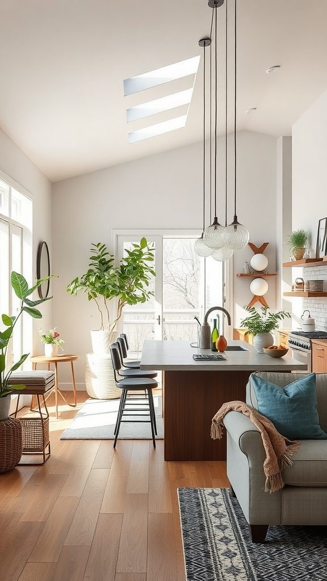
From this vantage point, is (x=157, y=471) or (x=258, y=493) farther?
(x=157, y=471)

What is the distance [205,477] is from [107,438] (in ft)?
4.32

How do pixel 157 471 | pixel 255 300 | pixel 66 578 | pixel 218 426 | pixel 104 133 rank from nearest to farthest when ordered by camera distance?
pixel 66 578
pixel 218 426
pixel 157 471
pixel 104 133
pixel 255 300

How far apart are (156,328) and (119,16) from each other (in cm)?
457

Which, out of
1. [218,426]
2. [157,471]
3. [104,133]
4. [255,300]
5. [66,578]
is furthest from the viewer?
[255,300]

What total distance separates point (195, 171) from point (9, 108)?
11.2ft

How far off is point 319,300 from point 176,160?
9.67 feet

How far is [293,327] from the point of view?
271 inches

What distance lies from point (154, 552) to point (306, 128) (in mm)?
5262

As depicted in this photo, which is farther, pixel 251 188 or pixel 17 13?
pixel 251 188

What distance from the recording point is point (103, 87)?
4680mm

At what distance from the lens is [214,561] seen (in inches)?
99.2

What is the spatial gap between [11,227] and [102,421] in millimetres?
2291

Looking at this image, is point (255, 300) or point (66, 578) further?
point (255, 300)

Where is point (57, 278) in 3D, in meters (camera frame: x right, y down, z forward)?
(-1.51, -0.17, 7.37)

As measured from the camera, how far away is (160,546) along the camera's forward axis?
267 centimetres

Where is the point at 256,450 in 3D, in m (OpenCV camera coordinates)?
(0.48, 0.82, 2.65)

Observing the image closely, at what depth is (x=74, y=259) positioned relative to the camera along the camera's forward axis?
7.39 m

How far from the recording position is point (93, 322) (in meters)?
7.35

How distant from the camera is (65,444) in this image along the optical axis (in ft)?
15.1

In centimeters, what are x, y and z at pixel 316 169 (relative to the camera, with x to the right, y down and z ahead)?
(175, -138, 594)

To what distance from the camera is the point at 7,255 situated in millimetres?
5418

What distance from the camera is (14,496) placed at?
338 centimetres
